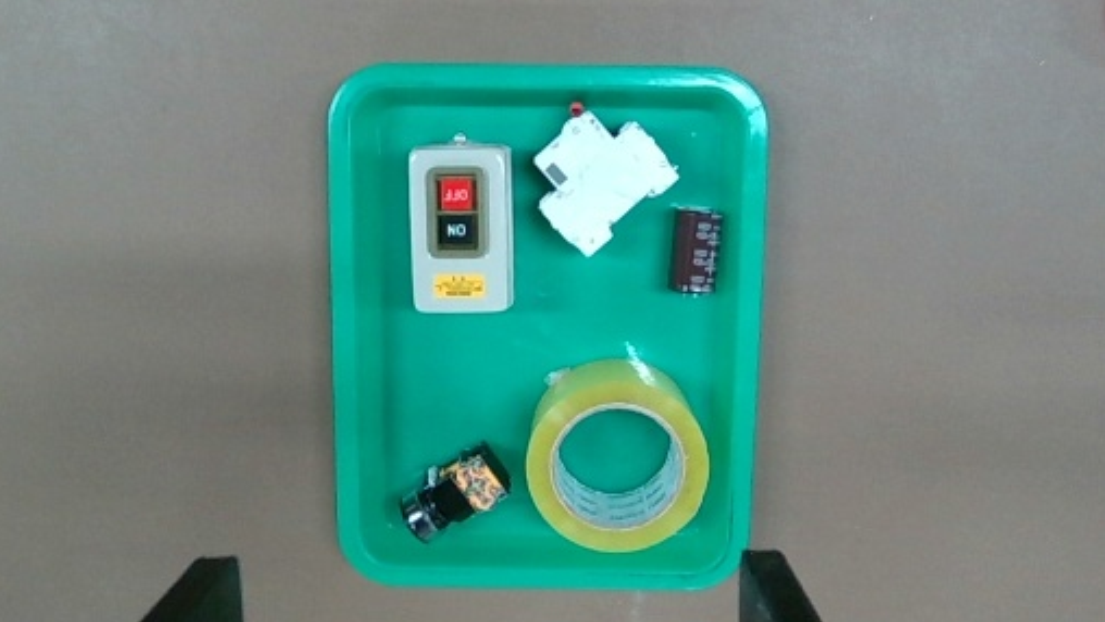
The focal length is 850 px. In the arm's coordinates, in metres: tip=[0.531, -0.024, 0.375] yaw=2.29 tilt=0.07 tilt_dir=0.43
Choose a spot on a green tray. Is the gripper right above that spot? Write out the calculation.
Green tray: at (427, 383)
Where the gripper would land: (545, 255)
Offset right in the picture ≈ -0.079 m
Offset up in the picture ≈ -0.084 m
Picture right, in the arm's axes = (cos(yaw), sin(yaw)) = (cos(2.29), sin(2.29)) = (-0.659, 0.752)
Picture up, in the arm's axes = (-sin(yaw), cos(yaw)) = (-0.752, -0.659)
Move = offset right · picture right + offset up · picture up = -0.079 · (-0.659, 0.752) + (-0.084) · (-0.752, -0.659) = (0.115, -0.004) m
Target = tip + move = (0.531, -0.024) + (0.115, -0.004) = (0.646, -0.028) m
Length of the move = √(0.115² + (-0.004)²) = 0.115 m
Lined up (within 0.02 m)? 0.115 ≥ 0.02, so no
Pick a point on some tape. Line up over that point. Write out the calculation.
Tape: at (612, 523)
Where the gripper would land: (545, 255)
Offset right in the picture ≈ 0.040 m
Offset up in the picture ≈ -0.162 m
Picture right, in the arm's axes = (cos(yaw), sin(yaw)) = (cos(2.29), sin(2.29)) = (-0.659, 0.752)
Picture up, in the arm's axes = (-sin(yaw), cos(yaw)) = (-0.752, -0.659)
Move = offset right · picture right + offset up · picture up = 0.040 · (-0.659, 0.752) + (-0.162) · (-0.752, -0.659) = (0.095, 0.137) m
Target = tip + move = (0.531, -0.024) + (0.095, 0.137) = (0.626, 0.113) m
Length of the move = √(0.095² + 0.137²) = 0.167 m
Lined up to begin with (within 0.02 m)? 0.167 ≥ 0.02, so no
